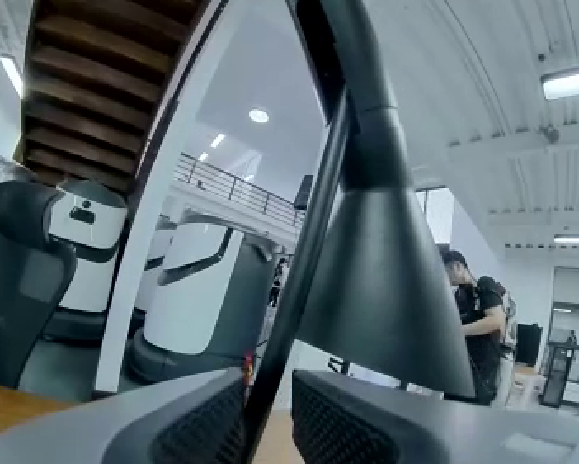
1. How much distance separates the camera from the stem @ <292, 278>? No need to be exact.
11 centimetres.
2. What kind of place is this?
A bright indoor workspace with high ceilings
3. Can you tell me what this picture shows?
A dark lamp-like cone and pole stand close to a gripper's fingers in a bright indoor space, with large white and dark machines on the left and a person in dark clothes on the right.
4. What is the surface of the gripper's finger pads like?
Dark with a textured, grid-like pattern
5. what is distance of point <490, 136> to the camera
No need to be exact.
213 centimetres.
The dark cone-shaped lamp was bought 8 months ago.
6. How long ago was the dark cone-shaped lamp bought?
8 months ago
